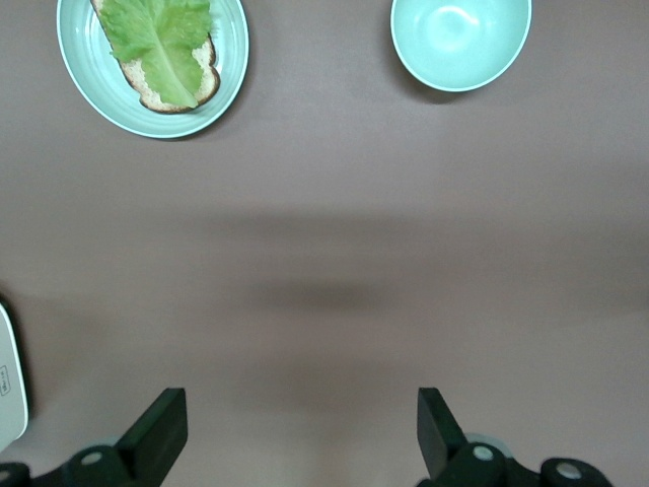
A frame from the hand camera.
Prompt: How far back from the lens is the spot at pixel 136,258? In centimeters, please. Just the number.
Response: 49.6

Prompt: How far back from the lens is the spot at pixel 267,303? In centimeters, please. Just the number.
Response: 51.1

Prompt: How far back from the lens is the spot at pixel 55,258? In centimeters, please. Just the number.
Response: 49.7

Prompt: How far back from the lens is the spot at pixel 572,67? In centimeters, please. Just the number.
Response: 43.5

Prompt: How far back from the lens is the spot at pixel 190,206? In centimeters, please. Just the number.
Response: 47.8

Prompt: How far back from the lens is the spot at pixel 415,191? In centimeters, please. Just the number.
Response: 47.2

